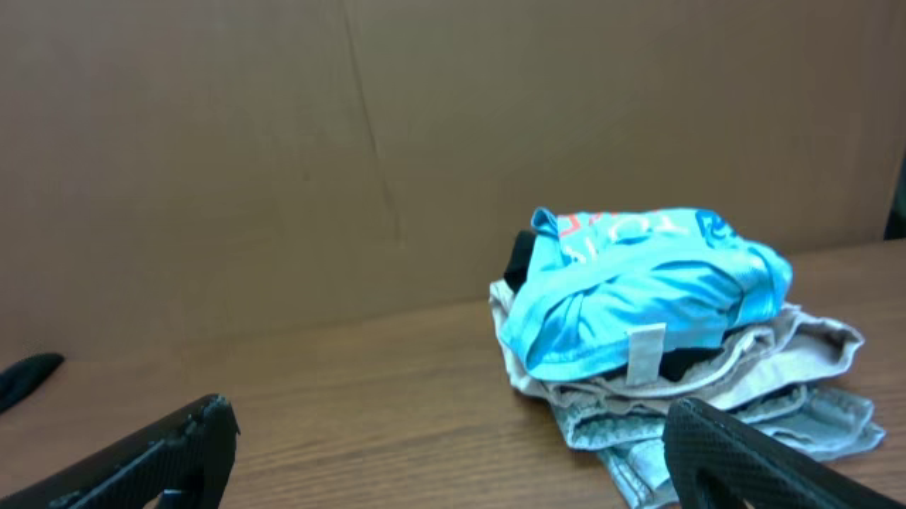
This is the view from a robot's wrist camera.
How wide is the garment near (649, 280) from the gripper's point of view? 19.8 cm
distance from camera to the garment near (649, 280)? 34.7 cm
